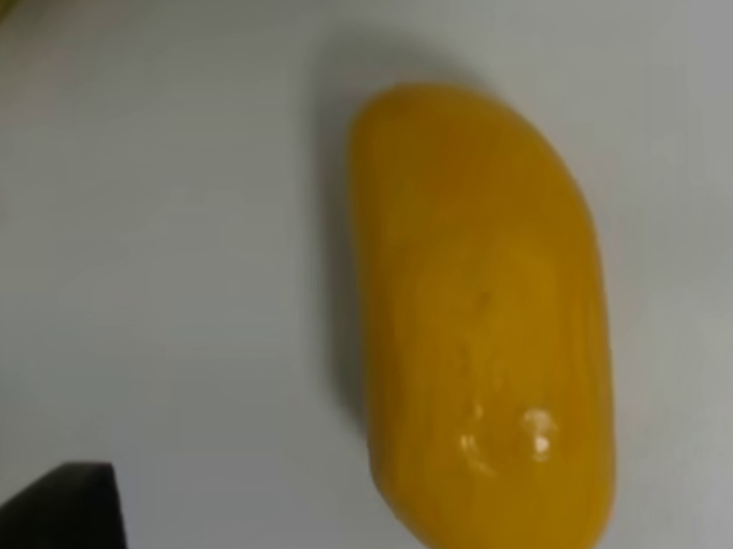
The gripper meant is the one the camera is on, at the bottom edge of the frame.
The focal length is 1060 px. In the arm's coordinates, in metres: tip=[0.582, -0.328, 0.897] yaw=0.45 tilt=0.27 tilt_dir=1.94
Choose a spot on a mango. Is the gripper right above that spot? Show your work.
Mango: at (491, 415)
Spot straight below the gripper: (513, 345)
Gap right in the picture ≈ -0.005 m
Gap up in the picture ≈ -0.015 m
Picture right, in the arm's axes = (cos(yaw), sin(yaw)) = (cos(0.45), sin(0.45)) = (0.900, 0.435)
Picture up, in the arm's axes = (-sin(yaw), cos(yaw)) = (-0.435, 0.900)
Move = gap right × picture right + gap up × picture up = -0.005 × (0.900, 0.435) + (-0.015) × (-0.435, 0.900) = (0.002, -0.016) m
New position = tip + move = (0.582, -0.328) + (0.002, -0.016) = (0.584, -0.344) m
Distance to move = √(0.002² + (-0.016)²) = 0.016 m
Lined up (within 0.02 m)? 0.016 < 0.02, so yes
